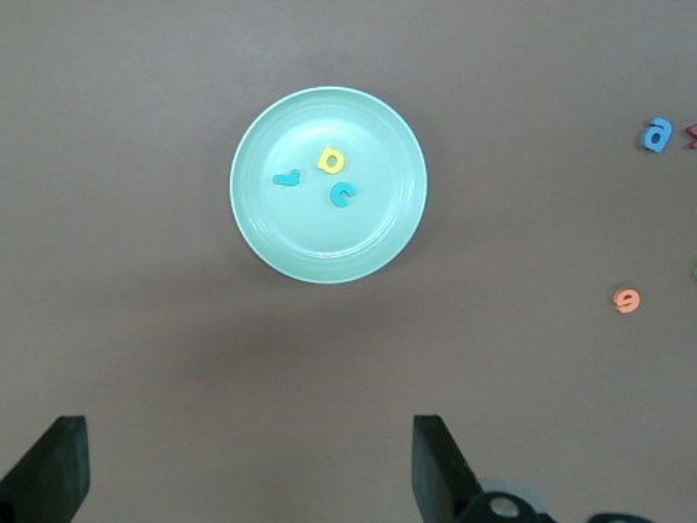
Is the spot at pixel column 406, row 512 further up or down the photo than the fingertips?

Down

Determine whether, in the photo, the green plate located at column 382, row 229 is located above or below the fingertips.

Above

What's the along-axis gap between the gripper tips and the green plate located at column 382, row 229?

Around 41.3 centimeters

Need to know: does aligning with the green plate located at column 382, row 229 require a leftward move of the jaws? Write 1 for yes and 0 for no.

0

